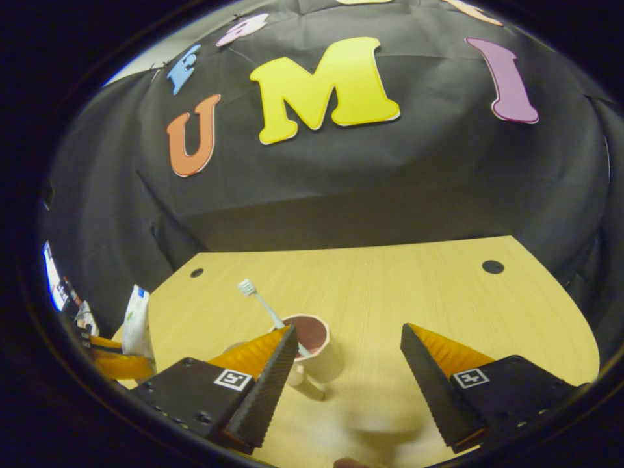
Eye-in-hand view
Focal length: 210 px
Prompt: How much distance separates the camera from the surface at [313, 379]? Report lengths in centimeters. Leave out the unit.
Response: 20.8

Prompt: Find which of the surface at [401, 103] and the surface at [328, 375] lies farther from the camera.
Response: surface at [401, 103]

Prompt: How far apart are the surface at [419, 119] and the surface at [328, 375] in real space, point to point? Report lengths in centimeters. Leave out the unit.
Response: 54.4

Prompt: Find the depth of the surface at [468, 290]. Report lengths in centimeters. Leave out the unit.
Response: 29.5

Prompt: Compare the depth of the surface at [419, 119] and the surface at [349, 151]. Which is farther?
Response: surface at [349, 151]

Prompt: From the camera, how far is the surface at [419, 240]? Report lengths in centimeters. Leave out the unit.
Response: 49.8

